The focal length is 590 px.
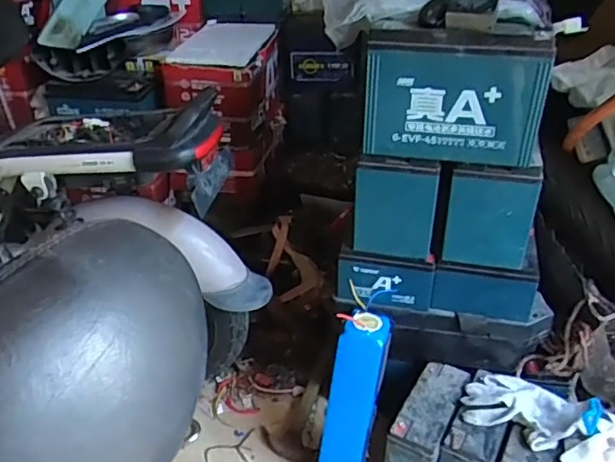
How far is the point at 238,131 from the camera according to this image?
123.6 cm

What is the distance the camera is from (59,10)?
1185mm

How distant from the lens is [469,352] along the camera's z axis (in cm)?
96.8

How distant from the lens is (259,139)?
50.72 inches

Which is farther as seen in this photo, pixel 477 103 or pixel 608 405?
pixel 608 405

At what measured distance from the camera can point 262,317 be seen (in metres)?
1.275

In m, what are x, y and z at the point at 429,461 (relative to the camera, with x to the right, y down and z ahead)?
(0.180, 0.339, 0.869)

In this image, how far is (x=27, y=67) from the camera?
1.219m

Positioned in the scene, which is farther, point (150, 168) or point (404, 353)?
point (404, 353)

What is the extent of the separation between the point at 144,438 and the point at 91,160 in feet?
2.244

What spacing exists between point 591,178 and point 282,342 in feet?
2.225

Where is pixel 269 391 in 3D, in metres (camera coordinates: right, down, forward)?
(-0.075, 0.317, 1.158)

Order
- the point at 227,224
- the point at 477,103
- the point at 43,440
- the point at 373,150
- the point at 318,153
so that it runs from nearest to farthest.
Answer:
1. the point at 43,440
2. the point at 477,103
3. the point at 373,150
4. the point at 227,224
5. the point at 318,153

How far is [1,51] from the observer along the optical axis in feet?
2.797

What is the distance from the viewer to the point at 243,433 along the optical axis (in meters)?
1.083

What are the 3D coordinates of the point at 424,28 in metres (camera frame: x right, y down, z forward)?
(0.142, -0.245, 0.713)

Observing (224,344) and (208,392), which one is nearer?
(224,344)

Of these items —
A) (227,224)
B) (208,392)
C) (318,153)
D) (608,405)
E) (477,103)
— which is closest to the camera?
(477,103)

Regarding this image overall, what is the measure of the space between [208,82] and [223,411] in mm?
654

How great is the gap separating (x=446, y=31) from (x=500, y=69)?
0.259 feet

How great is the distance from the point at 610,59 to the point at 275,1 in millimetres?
767

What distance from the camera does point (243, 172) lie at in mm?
1280

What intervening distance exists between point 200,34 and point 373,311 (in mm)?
761
